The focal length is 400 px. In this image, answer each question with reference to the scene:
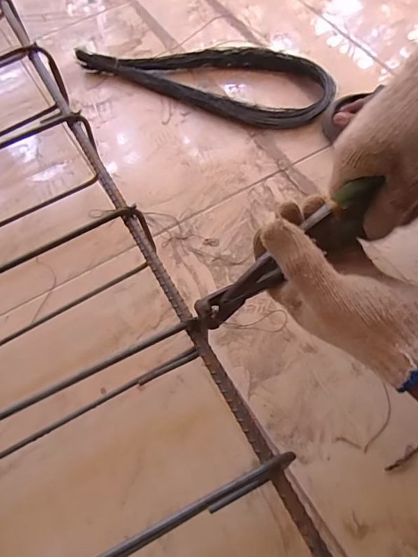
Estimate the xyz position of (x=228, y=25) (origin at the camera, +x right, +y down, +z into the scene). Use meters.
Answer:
(0.033, -0.446, 0.758)

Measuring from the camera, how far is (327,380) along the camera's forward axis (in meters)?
0.438

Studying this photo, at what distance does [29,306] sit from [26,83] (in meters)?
0.428

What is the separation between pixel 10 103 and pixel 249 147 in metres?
0.412

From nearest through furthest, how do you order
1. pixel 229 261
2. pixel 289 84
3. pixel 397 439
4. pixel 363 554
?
pixel 363 554, pixel 397 439, pixel 229 261, pixel 289 84

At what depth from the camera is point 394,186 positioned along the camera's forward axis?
0.946 ft

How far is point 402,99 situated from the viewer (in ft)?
0.891

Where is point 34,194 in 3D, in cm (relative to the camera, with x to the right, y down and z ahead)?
(-25.5, -11.9, 58.8)

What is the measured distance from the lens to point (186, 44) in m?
0.718

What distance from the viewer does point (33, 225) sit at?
22.17 inches

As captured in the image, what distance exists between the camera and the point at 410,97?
268 millimetres

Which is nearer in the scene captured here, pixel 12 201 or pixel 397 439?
pixel 397 439

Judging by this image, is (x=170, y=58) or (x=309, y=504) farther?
(x=170, y=58)

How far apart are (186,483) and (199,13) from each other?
31.43 inches

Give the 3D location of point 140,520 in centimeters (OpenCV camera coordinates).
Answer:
(-6.9, 24.2, 37.4)

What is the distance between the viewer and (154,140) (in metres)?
0.637

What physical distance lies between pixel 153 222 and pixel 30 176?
0.207 meters

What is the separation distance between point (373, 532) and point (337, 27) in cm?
78.8

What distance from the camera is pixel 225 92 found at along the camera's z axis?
0.673m

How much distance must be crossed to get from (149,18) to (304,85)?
13.36 inches

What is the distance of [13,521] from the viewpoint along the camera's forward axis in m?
0.384

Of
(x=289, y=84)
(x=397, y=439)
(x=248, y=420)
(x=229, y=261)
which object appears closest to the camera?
(x=248, y=420)

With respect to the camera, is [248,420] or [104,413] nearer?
[248,420]
